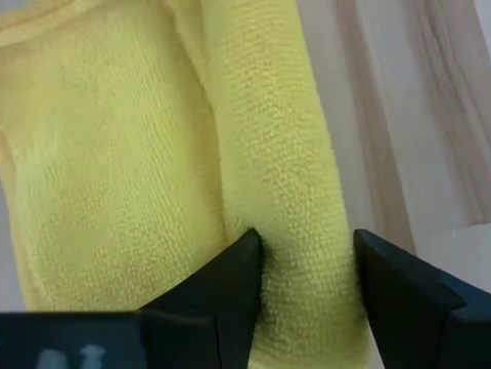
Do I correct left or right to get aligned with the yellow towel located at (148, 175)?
left
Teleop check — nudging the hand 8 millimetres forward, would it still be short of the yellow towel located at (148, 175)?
Yep
